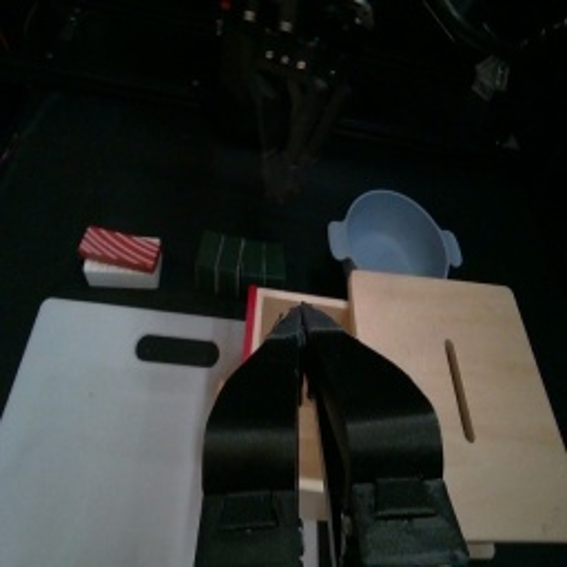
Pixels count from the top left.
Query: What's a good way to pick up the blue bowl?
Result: Grip it by one of its side tabs or pinch the rim, and keep it level as you lift.
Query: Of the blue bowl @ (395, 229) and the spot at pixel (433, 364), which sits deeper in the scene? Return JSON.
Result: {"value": "blue bowl @ (395, 229)"}
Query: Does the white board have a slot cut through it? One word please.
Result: Yes
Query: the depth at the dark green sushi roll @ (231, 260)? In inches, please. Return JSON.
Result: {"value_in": 14.5}
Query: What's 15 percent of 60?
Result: It's 9.
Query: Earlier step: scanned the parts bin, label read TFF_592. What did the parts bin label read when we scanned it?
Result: The parts bin label read TFF_592.
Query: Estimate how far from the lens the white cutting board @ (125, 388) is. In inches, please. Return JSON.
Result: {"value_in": 12.7}
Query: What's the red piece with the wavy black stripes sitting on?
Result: Its stripes are white; it's on a white block.
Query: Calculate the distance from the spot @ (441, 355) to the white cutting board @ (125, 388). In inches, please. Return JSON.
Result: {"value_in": 10.9}
